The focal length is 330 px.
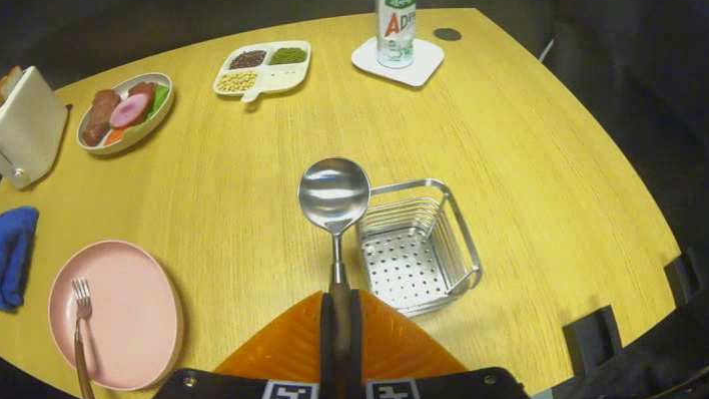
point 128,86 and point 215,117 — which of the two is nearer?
point 215,117

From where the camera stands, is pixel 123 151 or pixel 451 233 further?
pixel 123 151

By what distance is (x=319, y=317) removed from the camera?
12.2cm

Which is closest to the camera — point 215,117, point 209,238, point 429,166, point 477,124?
point 209,238

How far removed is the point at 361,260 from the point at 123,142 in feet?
1.35

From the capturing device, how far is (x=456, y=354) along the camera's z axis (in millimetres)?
249

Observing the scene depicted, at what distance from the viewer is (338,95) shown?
479mm

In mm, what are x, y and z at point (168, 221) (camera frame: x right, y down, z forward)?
(-223, 35, 352)

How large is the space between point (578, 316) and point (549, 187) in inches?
7.07

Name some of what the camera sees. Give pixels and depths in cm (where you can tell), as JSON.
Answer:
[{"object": "bottle", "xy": [396, 14], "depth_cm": 40.3}, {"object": "food plate", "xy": [126, 111], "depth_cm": 44.8}, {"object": "toaster", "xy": [18, 126]}, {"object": "coaster", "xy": [422, 65], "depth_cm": 49.6}, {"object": "divided tray", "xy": [261, 70], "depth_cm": 50.9}, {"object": "fork", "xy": [80, 329]}]

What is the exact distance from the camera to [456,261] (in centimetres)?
27.1

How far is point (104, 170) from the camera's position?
41.1cm

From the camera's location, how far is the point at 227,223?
347 mm

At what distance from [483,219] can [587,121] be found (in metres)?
0.30

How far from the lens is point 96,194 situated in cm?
38.1

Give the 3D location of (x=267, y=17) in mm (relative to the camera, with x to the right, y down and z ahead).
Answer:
(-195, -466, 615)

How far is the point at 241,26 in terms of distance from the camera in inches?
24.51

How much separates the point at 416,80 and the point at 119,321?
1.806 feet
